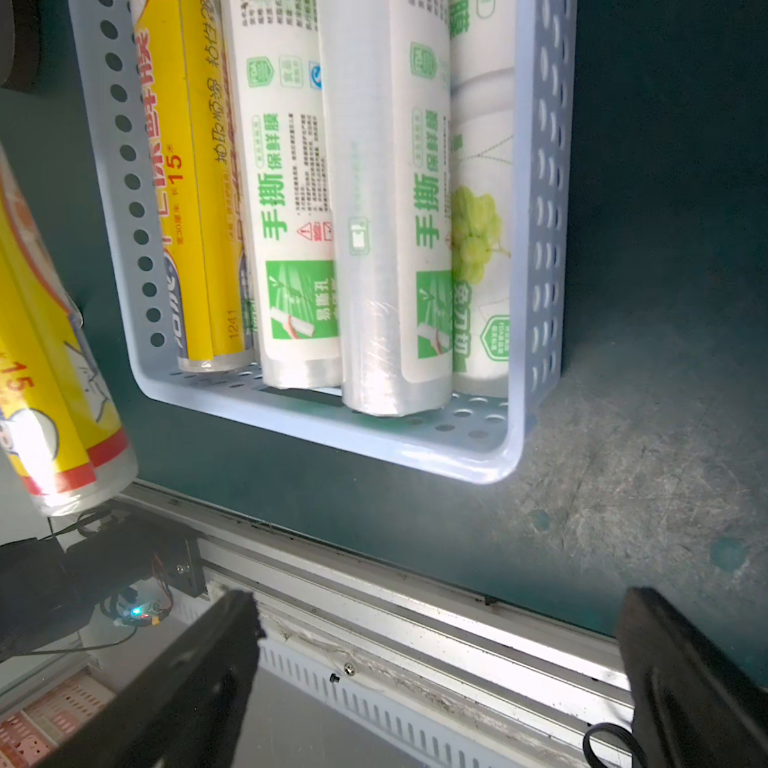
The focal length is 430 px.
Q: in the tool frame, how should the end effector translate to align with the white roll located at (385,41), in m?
0.019 m to the left and 0.117 m up, roughly.
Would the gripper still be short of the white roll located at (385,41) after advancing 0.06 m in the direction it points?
Yes.
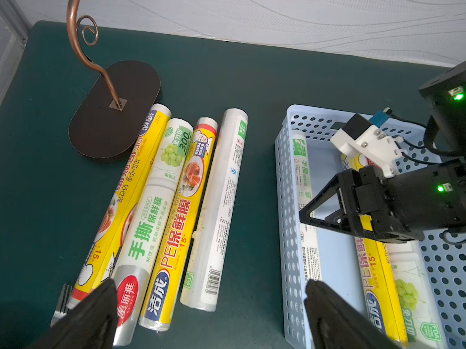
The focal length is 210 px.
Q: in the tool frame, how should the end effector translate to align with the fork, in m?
0.205 m to the left and 0.181 m down, roughly.
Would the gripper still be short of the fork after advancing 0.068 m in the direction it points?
Yes.
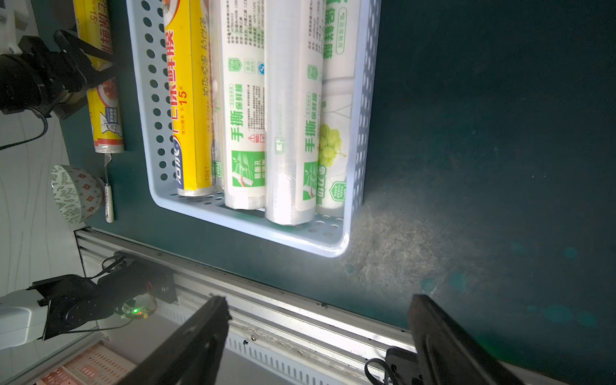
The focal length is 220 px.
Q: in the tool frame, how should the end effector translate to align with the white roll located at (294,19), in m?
0.019 m to the left and 0.121 m up, roughly.
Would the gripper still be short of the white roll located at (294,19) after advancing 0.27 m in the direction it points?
No.
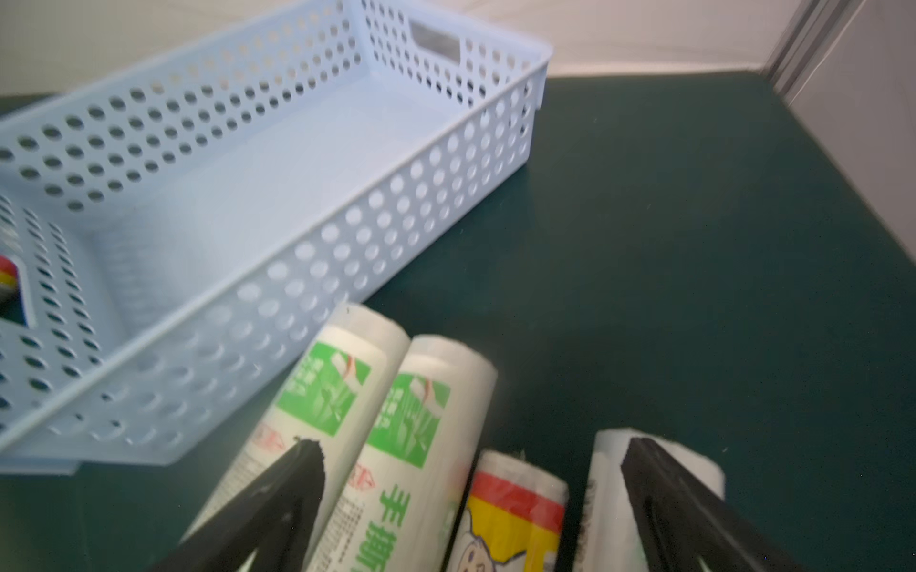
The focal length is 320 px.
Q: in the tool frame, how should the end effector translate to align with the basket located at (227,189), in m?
0.220 m to the left and 0.028 m up, roughly.
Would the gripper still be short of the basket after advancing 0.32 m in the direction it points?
No.
